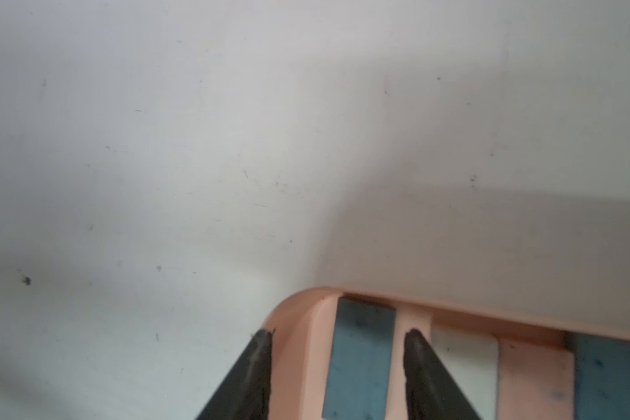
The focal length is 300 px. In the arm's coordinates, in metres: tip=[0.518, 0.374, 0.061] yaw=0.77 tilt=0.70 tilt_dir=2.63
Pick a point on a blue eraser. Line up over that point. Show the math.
Blue eraser: at (359, 364)
Spot straight below the gripper: (356, 322)
Error right in the picture ≈ 0.001 m
Error up in the picture ≈ -0.015 m
Picture right, in the arm's axes = (cos(yaw), sin(yaw)) = (cos(0.77), sin(0.77)) = (0.718, 0.696)
Picture up, in the arm's axes = (-sin(yaw), cos(yaw)) = (-0.696, 0.718)
Move = error right × picture right + error up × picture up = 0.001 × (0.718, 0.696) + (-0.015) × (-0.696, 0.718) = (0.011, -0.010) m
New position = tip + move = (0.518, 0.374) + (0.011, -0.010) = (0.529, 0.364) m
Length of the move = √(0.011² + (-0.010)²) = 0.015 m
Lined up to begin with (within 0.02 m)? 0.015 < 0.02, so yes
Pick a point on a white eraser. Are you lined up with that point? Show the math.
White eraser: at (465, 370)
Spot straight below the gripper: (356, 322)
Error right in the picture ≈ 0.042 m
Error up in the picture ≈ -0.014 m
Picture right, in the arm's axes = (cos(yaw), sin(yaw)) = (cos(0.77), sin(0.77)) = (0.718, 0.696)
Picture up, in the arm's axes = (-sin(yaw), cos(yaw)) = (-0.696, 0.718)
Move = error right × picture right + error up × picture up = 0.042 × (0.718, 0.696) + (-0.014) × (-0.696, 0.718) = (0.040, 0.019) m
New position = tip + move = (0.518, 0.374) + (0.040, 0.019) = (0.558, 0.393) m
Length of the move = √(0.040² + 0.019²) = 0.044 m
Lined up (within 0.02 m)? 0.044 ≥ 0.02, so no
